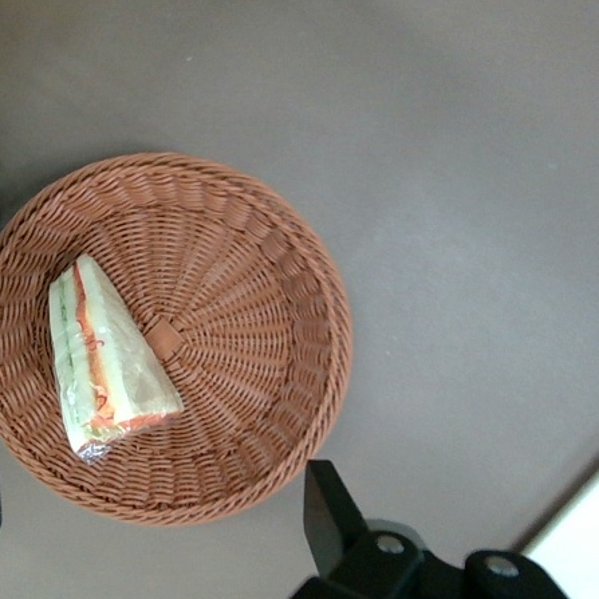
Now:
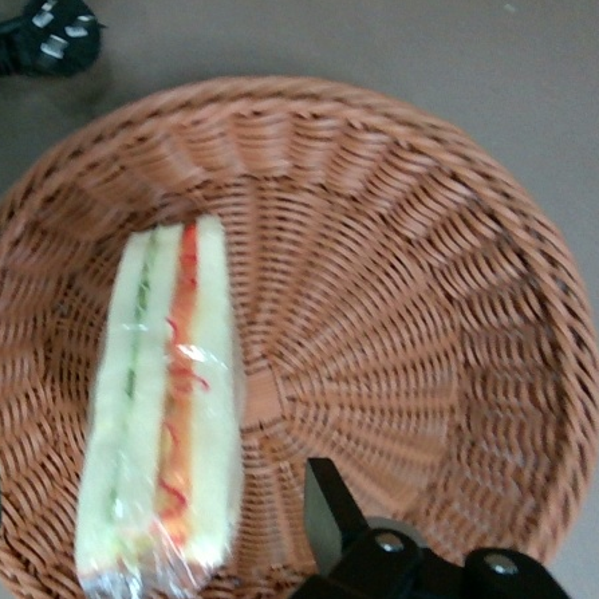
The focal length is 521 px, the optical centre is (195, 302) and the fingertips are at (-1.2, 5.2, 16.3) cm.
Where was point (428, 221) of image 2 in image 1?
[245, 221]
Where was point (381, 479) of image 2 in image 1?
[251, 379]
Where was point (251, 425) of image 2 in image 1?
[170, 356]
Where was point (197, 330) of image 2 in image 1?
[91, 318]
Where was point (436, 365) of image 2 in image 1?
[271, 302]
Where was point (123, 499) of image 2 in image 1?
[77, 408]
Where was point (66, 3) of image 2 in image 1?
out of view
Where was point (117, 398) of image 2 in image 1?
[65, 369]
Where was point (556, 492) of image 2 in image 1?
[332, 367]
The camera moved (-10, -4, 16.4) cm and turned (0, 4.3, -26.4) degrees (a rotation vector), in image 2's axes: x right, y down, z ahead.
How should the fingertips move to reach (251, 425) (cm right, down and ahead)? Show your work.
Same point in image 1: (170, 356)
Lens distortion: small
Without the rotation = (170, 356) rotated by (0, -4.3, 26.4) degrees = (110, 331)
Disparity in x = 110 - 251 = -141 px
Pixels from centre = 110 - 195 = -85 px
Depth = (focal length * move right - pixels from centre * move ahead) / disparity = (521 * (-10) - (-85) * 16.4) / (-141) = (-5210 - (-1394)) / (-141) = -3816 / (-141) = 27.1 cm
Right of the camera = (x - centre x) * depth / focal length = (251 - 195) * 27.1 / 521 = 2.9 cm
Down from the camera = (y - centre y) * depth / focal length = (425 - 302) * 27.1 / 521 = 6.4 cm
Offset = (right, down, depth) - fingertips = (2.9, 6.4, 27.1) - (-1.2, 5.2, 16.3) = (4.1, 1.2, 10.8) cm
If I closed now, would that point be between the fingertips? no
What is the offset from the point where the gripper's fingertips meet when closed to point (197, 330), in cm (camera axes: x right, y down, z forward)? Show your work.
Same point in image 1: (91, 318)
Lens distortion: small
Without the rotation = (91, 318) rotated by (0, -4.3, 26.4) degrees = (55, 261)
Disparity in x = 55 - 197 = -142 px
Pixels from centre = 55 - 195 = -140 px
Depth = (focal length * move right - pixels from centre * move ahead) / disparity = (521 * (-10) - (-140) * 16.4) / (-142) = (-5210 - (-2296)) / (-142) = -2914 / (-142) = 20.5 cm
Right of the camera = (x - centre x) * depth / focal length = (197 - 195) * 20.5 / 521 = 0.1 cm
Down from the camera = (y - centre y) * depth / focal length = (330 - 302) * 20.5 / 521 = 1.1 cm
Offset = (right, down, depth) - fingertips = (0.1, 1.1, 20.5) - (-1.2, 5.2, 16.3) = (1.3, -4.1, 4.2) cm
If I closed now, would that point be between the fingertips? no
